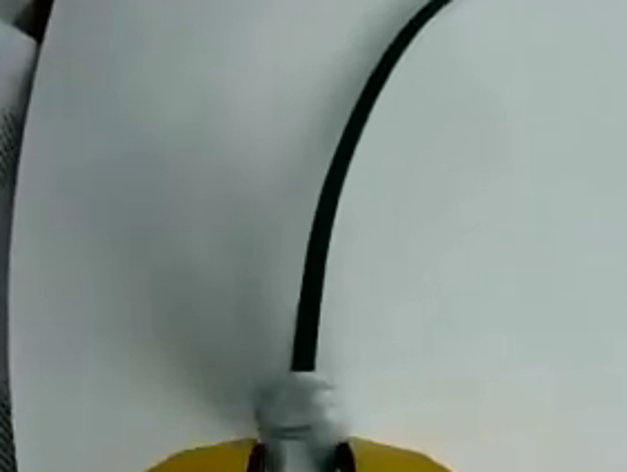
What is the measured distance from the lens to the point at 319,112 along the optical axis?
0.557ft

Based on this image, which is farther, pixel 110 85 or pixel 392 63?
pixel 110 85

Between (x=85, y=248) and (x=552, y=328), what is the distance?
0.522 ft

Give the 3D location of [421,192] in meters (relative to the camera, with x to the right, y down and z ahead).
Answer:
(0.035, -0.014, 0.151)

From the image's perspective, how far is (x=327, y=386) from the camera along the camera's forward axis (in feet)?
0.364

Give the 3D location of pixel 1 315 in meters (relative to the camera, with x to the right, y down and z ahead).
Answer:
(-0.136, 0.037, 0.172)

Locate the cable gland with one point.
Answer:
(301, 417)

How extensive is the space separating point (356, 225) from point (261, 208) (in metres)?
0.032

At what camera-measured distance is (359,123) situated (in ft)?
0.523

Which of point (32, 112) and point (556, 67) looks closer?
point (556, 67)

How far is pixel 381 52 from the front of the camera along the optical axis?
0.179m

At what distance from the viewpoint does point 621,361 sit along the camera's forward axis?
0.387ft

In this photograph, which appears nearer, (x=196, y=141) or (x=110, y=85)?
(x=196, y=141)

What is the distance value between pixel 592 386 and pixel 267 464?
3.72 inches

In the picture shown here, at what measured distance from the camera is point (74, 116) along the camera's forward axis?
0.188m

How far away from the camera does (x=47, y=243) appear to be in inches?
6.34

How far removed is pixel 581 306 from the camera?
0.418 ft

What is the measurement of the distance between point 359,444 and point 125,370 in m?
0.078
